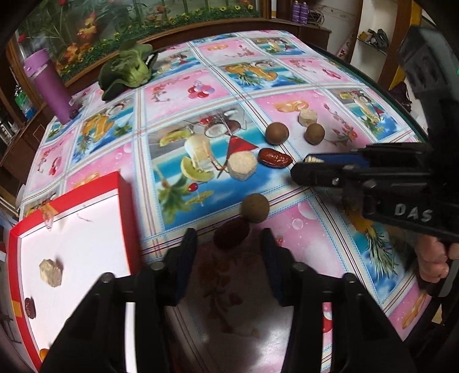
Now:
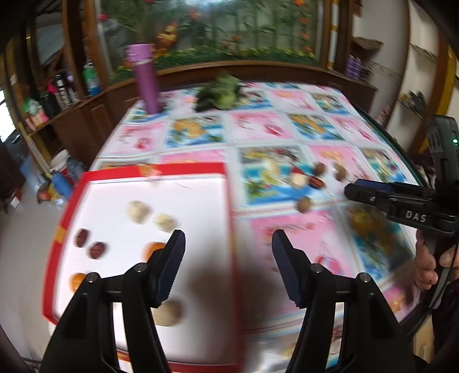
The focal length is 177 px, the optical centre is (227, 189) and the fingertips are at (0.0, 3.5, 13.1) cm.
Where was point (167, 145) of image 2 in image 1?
[74, 159]
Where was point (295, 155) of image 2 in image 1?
[234, 118]
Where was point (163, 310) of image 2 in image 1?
out of view
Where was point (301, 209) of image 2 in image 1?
[253, 217]
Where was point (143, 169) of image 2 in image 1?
[45, 210]
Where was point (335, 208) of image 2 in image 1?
[314, 197]
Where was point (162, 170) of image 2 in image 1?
[58, 206]
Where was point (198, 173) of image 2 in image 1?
[93, 196]
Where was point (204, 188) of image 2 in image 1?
[103, 216]
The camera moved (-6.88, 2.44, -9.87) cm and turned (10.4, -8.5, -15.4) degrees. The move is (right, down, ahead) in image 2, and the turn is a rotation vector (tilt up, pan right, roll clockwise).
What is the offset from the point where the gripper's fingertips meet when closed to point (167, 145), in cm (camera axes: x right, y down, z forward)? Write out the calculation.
Match in image 1: (74, 159)
Lens distortion: too large to triangulate
Depth by eye ≈ 33.0 cm
Right of the camera ≈ -11.9 cm
Down from the camera ≈ -8.8 cm
From the fingertips = (right, down, depth) - fingertips = (-11.9, -8.8, 33.0) - (0.0, 3.5, 13.1) = (-11.9, -12.3, 19.9) cm
If I closed now, would that point be between the fingertips? no
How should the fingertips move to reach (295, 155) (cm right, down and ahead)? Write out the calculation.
Match in image 1: (234, 118)
Lens distortion: too large to triangulate
Depth by eye ≈ 29.6 cm
Right of the camera ≈ 12.2 cm
Down from the camera ≈ -6.1 cm
From the fingertips = (right, down, depth) - fingertips = (12.2, -6.1, 29.6) - (0.0, 3.5, 13.1) = (12.2, -9.6, 16.5) cm
If I closed now, would that point be between the fingertips? no
